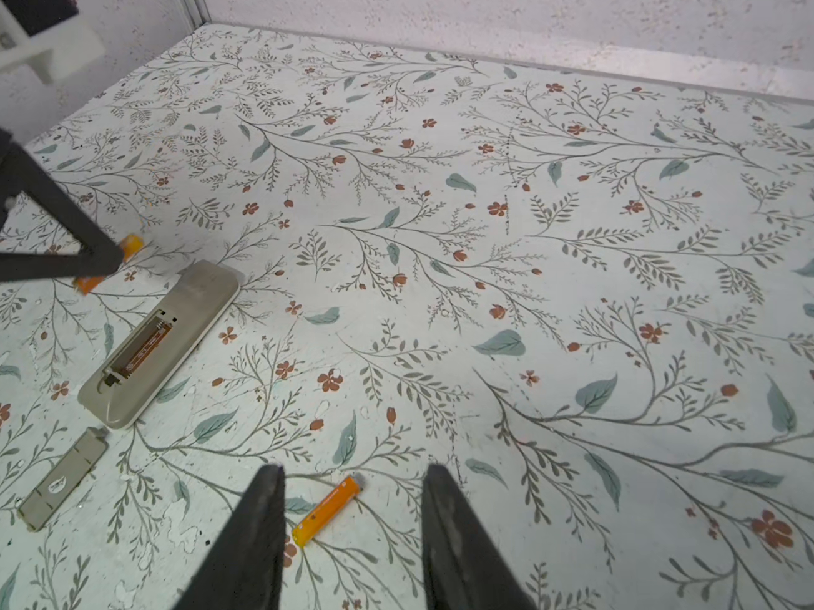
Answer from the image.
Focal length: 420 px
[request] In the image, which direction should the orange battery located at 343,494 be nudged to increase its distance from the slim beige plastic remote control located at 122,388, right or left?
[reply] right
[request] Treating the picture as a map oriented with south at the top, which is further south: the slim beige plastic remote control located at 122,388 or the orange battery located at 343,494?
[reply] the slim beige plastic remote control
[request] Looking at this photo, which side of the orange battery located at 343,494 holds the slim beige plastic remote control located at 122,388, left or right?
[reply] left
